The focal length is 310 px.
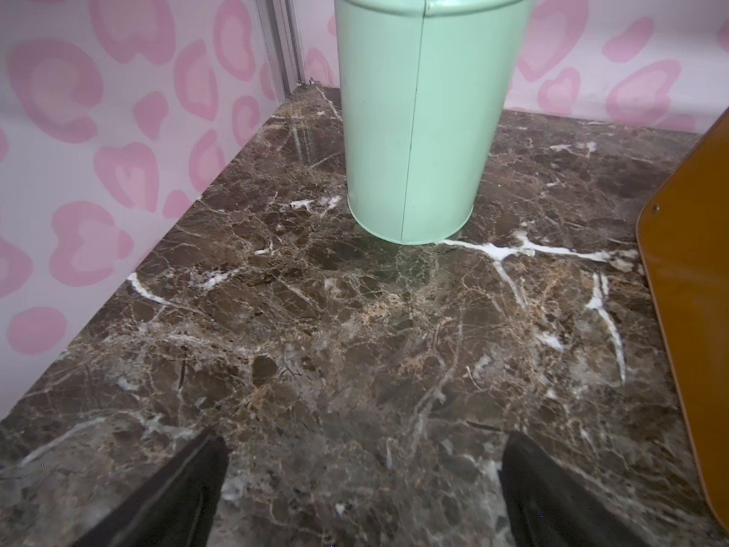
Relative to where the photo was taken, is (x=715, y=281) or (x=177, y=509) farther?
(x=715, y=281)

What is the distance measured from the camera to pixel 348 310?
0.202m

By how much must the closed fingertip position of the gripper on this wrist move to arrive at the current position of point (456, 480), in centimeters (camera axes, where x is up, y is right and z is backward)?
(-4.3, 4.5, -5.3)

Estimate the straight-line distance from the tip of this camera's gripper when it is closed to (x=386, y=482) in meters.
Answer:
0.070

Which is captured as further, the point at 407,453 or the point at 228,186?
the point at 228,186

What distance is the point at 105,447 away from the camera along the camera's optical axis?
160 millimetres

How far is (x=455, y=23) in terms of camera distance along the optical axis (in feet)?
0.416

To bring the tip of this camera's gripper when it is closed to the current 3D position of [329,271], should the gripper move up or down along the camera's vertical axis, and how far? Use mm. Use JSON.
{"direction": "up", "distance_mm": 51}

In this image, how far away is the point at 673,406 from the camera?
163 millimetres

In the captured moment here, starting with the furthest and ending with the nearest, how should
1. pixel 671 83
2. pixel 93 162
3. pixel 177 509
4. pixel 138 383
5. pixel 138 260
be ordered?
pixel 671 83
pixel 138 260
pixel 93 162
pixel 138 383
pixel 177 509

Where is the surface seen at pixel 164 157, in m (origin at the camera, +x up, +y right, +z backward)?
(0.102, -0.189, -0.285)

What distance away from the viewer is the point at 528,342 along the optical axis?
0.186 m

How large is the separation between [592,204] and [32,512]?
395 millimetres

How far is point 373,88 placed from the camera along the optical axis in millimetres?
158

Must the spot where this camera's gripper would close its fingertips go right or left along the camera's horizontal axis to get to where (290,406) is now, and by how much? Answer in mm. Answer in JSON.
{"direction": "left", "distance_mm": 40}

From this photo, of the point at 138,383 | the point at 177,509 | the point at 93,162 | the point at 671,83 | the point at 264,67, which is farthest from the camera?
the point at 264,67

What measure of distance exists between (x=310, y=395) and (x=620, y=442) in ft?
0.526

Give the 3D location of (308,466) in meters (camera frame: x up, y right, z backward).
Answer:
(-0.090, -0.028, -0.153)

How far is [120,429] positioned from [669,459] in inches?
11.07

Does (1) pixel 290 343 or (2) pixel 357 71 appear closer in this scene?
(2) pixel 357 71

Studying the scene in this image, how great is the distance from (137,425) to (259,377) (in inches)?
2.66

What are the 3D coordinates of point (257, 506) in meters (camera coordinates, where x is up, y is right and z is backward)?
(-0.103, -0.051, -0.144)

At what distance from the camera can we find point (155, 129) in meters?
0.272

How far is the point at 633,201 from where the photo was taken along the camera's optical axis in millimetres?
250

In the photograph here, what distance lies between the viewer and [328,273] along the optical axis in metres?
0.220

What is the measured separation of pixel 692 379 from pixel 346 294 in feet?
0.623

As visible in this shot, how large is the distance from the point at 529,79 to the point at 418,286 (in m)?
0.286
